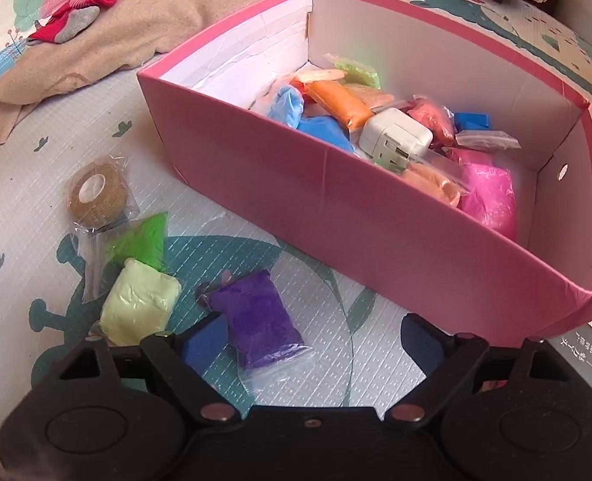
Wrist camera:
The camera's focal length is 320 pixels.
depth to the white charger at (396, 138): 208 millimetres.
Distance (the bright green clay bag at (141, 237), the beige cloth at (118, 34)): 323 millimetres.
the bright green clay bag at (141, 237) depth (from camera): 205 millimetres.
